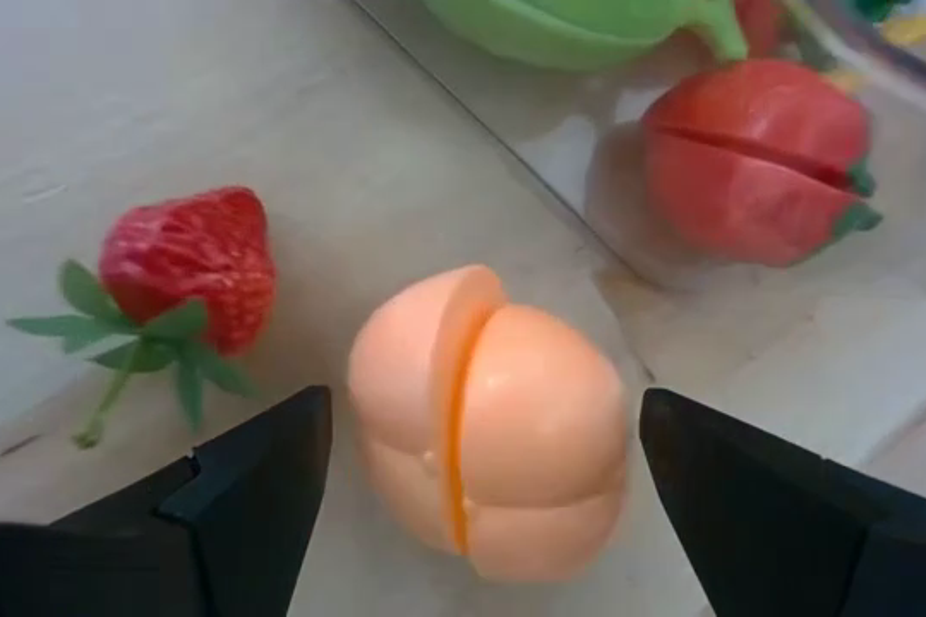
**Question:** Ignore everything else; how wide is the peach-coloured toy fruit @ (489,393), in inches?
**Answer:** 2.3in.

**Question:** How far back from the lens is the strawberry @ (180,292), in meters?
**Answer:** 0.094m.

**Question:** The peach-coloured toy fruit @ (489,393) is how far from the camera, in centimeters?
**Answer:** 9.2cm.

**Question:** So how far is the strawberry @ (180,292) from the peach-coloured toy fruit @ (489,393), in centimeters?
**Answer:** 5.5cm.

